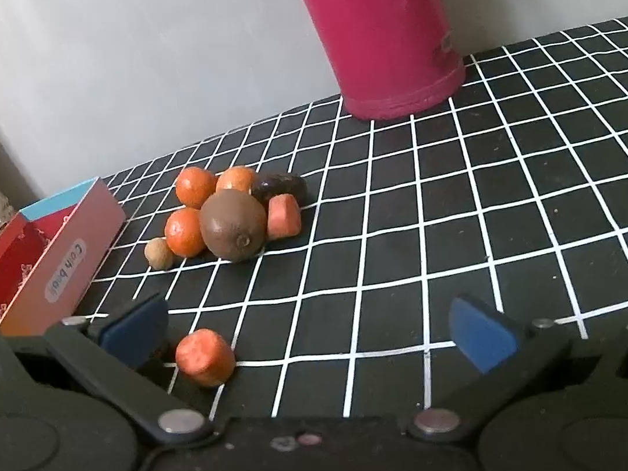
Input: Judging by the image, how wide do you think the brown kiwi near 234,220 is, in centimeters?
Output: Measured across, the brown kiwi near 234,220 comes to 4.9cm.
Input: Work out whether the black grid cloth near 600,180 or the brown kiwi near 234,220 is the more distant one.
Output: Of the black grid cloth near 600,180 and the brown kiwi near 234,220, the one farther from the camera is the brown kiwi.
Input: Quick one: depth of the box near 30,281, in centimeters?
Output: The box near 30,281 sits 31.0cm from the camera.
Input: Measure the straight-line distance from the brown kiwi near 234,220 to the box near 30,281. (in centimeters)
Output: Straight-line distance, the brown kiwi near 234,220 to the box near 30,281: 19.6cm.
